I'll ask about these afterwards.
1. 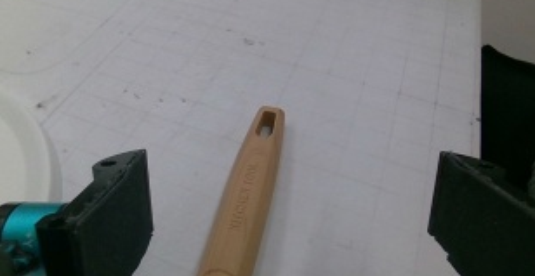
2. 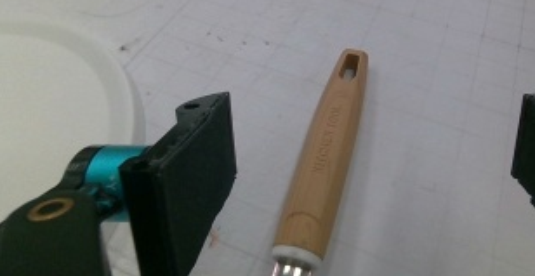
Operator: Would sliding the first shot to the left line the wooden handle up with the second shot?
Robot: no
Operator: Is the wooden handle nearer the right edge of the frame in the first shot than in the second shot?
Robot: no
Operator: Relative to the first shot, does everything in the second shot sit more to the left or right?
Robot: right
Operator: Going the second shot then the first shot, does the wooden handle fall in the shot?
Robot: yes
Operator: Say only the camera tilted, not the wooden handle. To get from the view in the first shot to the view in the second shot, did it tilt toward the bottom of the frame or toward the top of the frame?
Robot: toward the bottom of the frame
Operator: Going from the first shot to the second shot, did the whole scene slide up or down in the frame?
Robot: up
